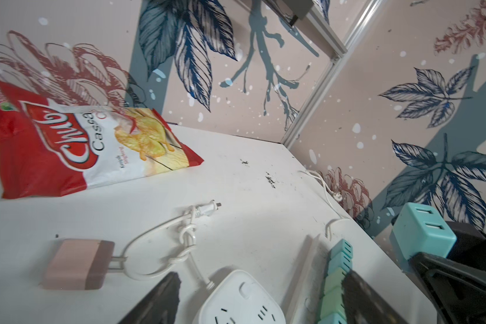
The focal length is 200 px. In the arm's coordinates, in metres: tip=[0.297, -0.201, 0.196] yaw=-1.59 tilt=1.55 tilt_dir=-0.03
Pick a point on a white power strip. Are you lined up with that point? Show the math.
White power strip: pixel (239, 318)
Going straight down, the gripper lands: below the image
Gap right in the image ≈ 0.059 m
Gap up in the image ≈ 0.067 m
Image right, in the arm's axes = (cos(yaw), sin(yaw)) = (cos(-1.59), sin(-1.59)) = (-0.019, -1.000)
Image up, in the arm's axes = (-sin(yaw), cos(yaw)) = (1.000, -0.019)
Move = gap right × image right + gap up × image up = 0.059 × (-0.019, -1.000) + 0.067 × (1.000, -0.019) = (0.066, -0.060) m
Target = tip + move = (0.297, -0.201) + (0.066, -0.060) = (0.363, -0.261) m
Length of the move = √(0.066² + (-0.060)²) = 0.089 m
Lined up (within 0.02 m)? 0.089 ≥ 0.02, so no
